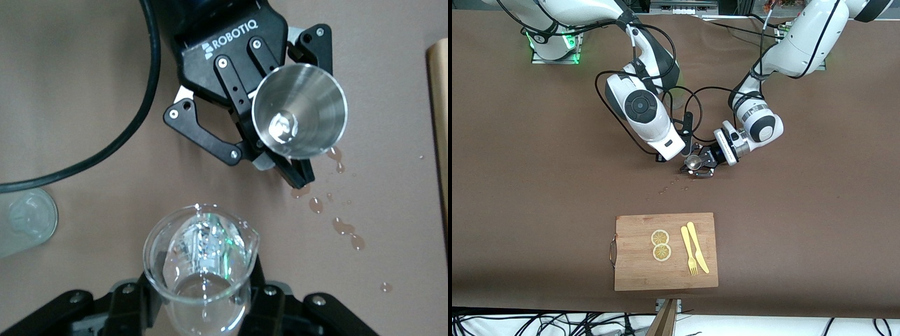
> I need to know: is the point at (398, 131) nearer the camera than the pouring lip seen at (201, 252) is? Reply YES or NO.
NO.
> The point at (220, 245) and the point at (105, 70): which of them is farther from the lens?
The point at (105, 70).
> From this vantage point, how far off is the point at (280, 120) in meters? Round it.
0.18 m.
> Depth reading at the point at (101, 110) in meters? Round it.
0.31 m.
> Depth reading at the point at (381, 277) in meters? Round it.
0.26 m.
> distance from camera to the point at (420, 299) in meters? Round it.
0.26 m.
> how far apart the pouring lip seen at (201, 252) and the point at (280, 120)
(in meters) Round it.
0.10 m.
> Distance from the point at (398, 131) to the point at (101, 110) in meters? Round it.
0.31 m.
